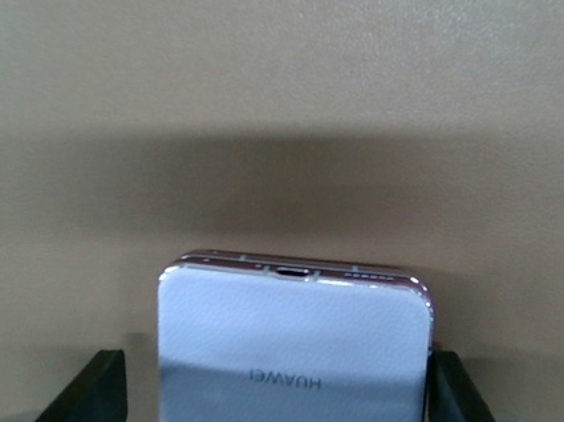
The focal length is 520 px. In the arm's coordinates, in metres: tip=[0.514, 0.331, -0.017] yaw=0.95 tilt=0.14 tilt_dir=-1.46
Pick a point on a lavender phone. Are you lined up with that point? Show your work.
Lavender phone: at (295, 377)
Where the gripper would land: (278, 363)
Error right in the picture ≈ 0.010 m
Error up in the picture ≈ 0.011 m, after correcting for the viewing angle (in raw pixels, the point is below the landing spot)
Picture right, in the arm's axes = (cos(yaw), sin(yaw)) = (cos(0.95), sin(0.95)) = (0.582, 0.813)
Picture up, in the arm's axes = (-sin(yaw), cos(yaw)) = (-0.813, 0.582)
Move = error right · picture right + error up · picture up = 0.010 · (0.582, 0.813) + 0.011 · (-0.813, 0.582) = (-0.003, 0.015) m
Goal = tip + move = (0.514, 0.331) + (-0.003, 0.015) = (0.511, 0.346) m
Distance to move = √((-0.003)² + 0.015²) = 0.015 m
Lined up (within 0.02 m)? 0.015 < 0.02, so yes
